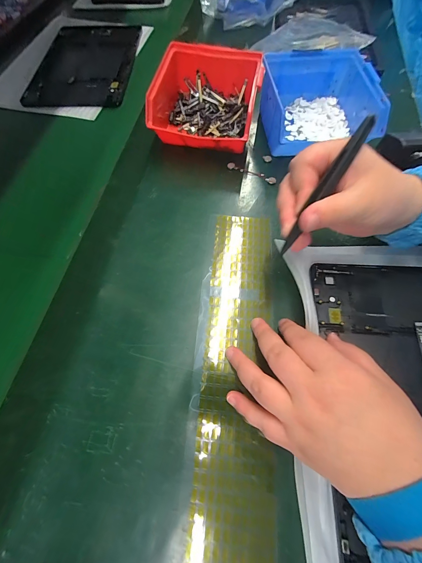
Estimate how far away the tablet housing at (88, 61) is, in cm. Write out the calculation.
Opposite edges: (21, 104), (141, 27)
True size ≈ 24.5 cm
Apparent size = sqrt((141 - 21)^2 + (104 - 27)^2) = 143 px
Focal length ≈ 260 px
Distance from the camera = focal length * true size / apparent size = 260 * 24.5 / 143 = 44.5 cm
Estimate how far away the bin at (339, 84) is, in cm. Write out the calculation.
Opposite edges: (260, 103), (390, 103)
True size ≈ 16.5 cm
Apparent size = 390 - 260 = 130 px
Distance from the camera = focal length * true size / apparent size = 260 * 16.5 / 130 = 33.0 cm
